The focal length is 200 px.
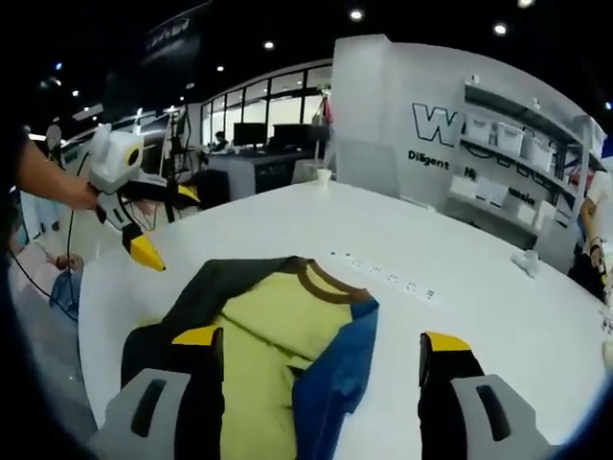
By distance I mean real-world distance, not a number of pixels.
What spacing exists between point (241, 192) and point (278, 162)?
55.0 centimetres

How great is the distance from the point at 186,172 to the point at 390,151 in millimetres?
4201

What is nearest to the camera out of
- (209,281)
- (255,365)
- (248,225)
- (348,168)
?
(255,365)

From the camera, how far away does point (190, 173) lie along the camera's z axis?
3.655m

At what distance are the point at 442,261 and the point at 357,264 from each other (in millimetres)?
242

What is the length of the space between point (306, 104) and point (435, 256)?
146.15 inches

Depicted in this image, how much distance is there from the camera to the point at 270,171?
2.151 m

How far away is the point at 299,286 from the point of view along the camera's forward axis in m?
0.348

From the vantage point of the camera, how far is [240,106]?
410.7 centimetres

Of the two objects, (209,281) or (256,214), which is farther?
(256,214)

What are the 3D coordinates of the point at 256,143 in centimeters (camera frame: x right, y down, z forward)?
(-91.2, -143.1, 266.9)

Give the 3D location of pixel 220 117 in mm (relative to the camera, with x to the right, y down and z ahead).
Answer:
(-2831, -3574, 4636)

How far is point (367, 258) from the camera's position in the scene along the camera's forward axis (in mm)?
450

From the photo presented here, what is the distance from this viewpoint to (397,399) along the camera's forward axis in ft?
0.584

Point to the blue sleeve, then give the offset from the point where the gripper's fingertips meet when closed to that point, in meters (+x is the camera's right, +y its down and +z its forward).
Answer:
(329, 368), offset (0.001, 0.071, 0.043)

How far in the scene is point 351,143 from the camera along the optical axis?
3.715 ft

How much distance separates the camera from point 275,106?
356.3 cm

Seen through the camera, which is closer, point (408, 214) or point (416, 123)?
point (408, 214)
